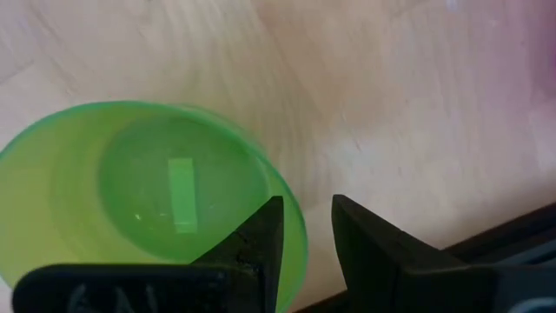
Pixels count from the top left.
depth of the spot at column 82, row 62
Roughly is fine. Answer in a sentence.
Looking through the camera, the spot at column 82, row 62 is about 12 centimeters away.
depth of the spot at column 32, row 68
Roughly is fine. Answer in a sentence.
Looking through the camera, the spot at column 32, row 68 is about 12 centimeters away.
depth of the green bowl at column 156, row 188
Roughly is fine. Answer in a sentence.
Looking through the camera, the green bowl at column 156, row 188 is about 14 centimeters away.
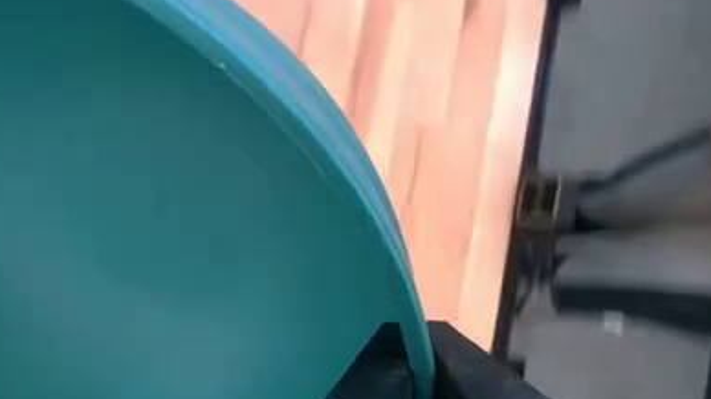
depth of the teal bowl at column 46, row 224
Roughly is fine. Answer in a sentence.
Looking through the camera, the teal bowl at column 46, row 224 is about 14 centimeters away.
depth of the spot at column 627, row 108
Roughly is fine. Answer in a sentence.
Looking through the camera, the spot at column 627, row 108 is about 167 centimeters away.
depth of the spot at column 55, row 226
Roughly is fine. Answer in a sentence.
Looking through the camera, the spot at column 55, row 226 is about 14 centimeters away.
